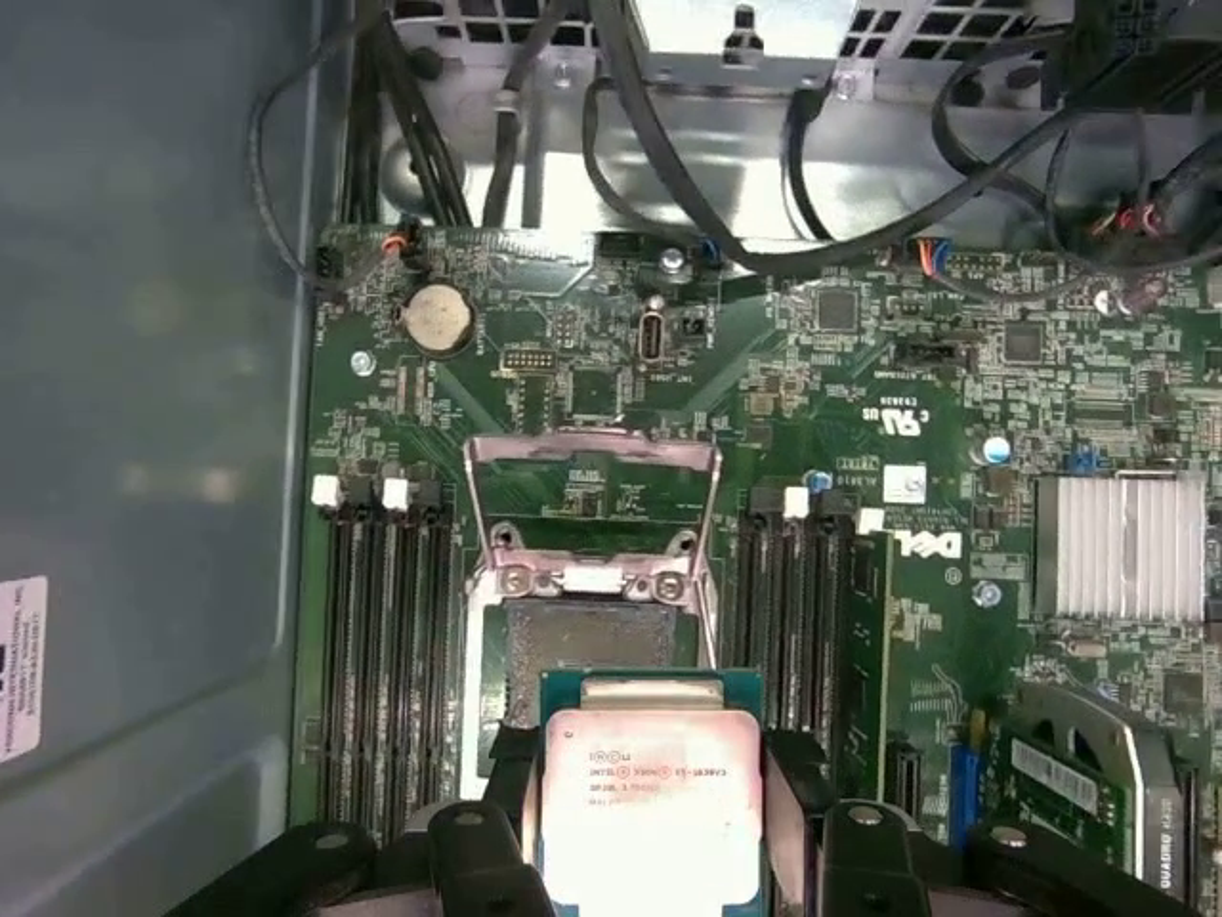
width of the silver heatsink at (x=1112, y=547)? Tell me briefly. Something like 5.0 cm.
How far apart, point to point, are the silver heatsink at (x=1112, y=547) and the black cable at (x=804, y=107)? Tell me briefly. Around 16.8 cm.
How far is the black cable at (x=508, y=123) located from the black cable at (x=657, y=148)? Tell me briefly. Estimated: 9.5 cm.
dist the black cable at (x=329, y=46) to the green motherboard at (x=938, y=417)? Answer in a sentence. I'd say 21.3 cm.
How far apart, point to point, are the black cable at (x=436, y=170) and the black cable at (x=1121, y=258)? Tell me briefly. roughly 22.0 cm
